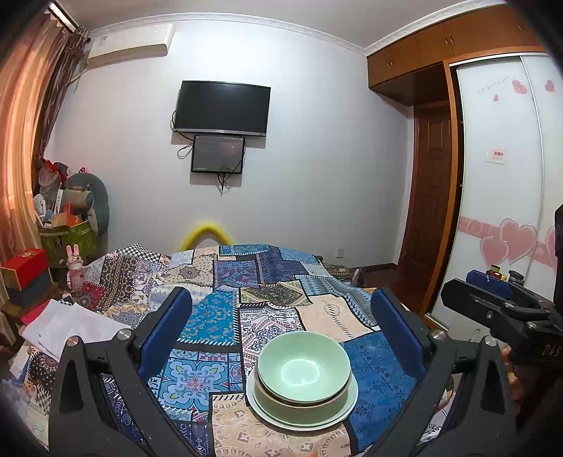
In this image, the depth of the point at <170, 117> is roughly 4.6 feet.
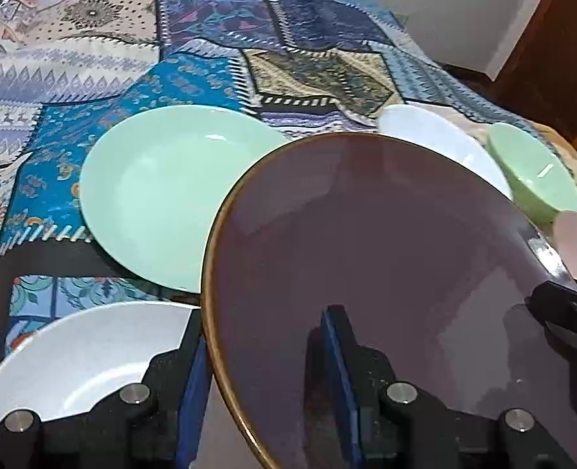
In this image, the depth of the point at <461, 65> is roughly 6.8 feet.
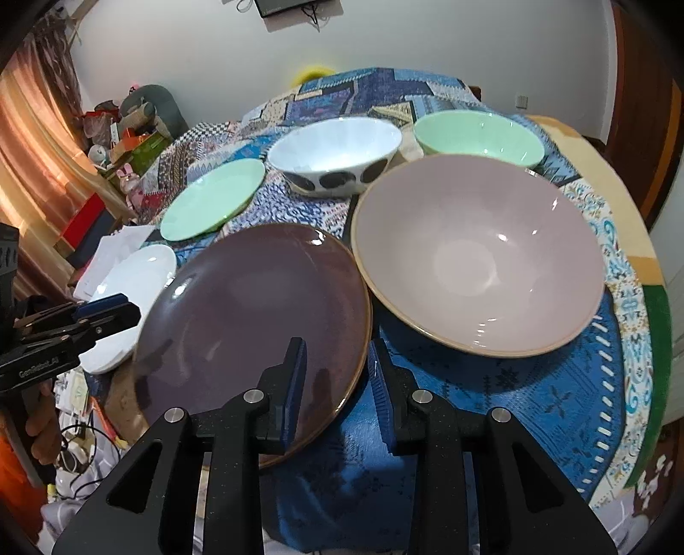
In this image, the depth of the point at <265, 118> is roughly 2.2 feet.
